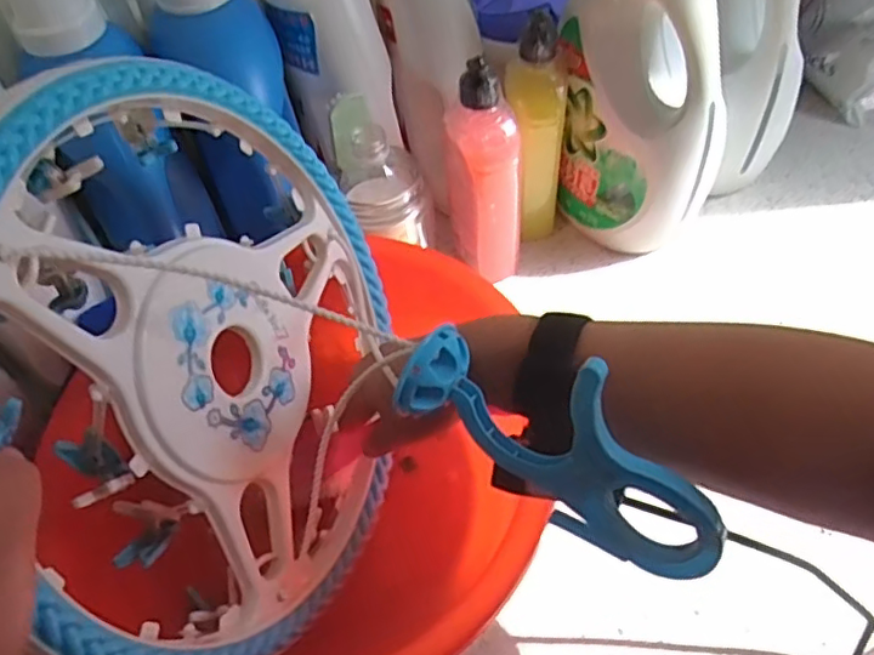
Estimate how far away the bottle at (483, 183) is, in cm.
60.3
